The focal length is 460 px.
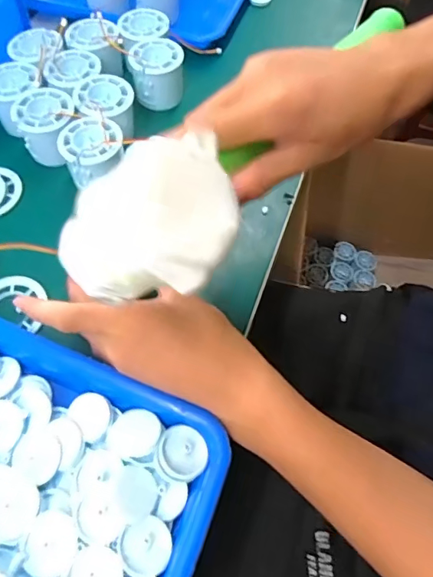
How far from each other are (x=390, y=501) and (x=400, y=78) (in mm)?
266

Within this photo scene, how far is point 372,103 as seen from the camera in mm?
241

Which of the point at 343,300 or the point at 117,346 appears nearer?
the point at 117,346

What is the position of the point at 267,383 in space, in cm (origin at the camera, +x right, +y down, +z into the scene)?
(3.3, 6.0, 31.0)

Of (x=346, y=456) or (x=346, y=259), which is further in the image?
(x=346, y=259)

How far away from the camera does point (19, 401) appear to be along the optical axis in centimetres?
32.7

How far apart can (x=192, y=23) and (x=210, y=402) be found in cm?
56.3

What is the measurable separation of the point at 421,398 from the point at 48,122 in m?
0.427

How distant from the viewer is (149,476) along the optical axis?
0.309 metres

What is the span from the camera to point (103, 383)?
0.333m

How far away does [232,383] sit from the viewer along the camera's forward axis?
1.003 ft

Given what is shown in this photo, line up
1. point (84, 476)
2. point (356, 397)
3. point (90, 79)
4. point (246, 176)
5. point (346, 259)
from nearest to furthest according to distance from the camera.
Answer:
point (246, 176)
point (84, 476)
point (90, 79)
point (356, 397)
point (346, 259)

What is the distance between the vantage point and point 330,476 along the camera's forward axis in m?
0.314

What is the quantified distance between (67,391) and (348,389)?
0.285 metres

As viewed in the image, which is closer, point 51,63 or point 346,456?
point 346,456

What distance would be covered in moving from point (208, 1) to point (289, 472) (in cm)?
61.9

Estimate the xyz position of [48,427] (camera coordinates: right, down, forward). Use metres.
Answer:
(-0.112, 0.090, 0.321)

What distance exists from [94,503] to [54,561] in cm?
3.4

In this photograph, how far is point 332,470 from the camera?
315mm

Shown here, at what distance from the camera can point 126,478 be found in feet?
0.999

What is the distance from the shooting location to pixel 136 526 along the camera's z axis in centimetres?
29.4

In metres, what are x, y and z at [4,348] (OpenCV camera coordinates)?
(-0.155, 0.042, 0.346)

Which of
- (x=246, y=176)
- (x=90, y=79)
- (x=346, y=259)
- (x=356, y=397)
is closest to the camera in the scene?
(x=246, y=176)
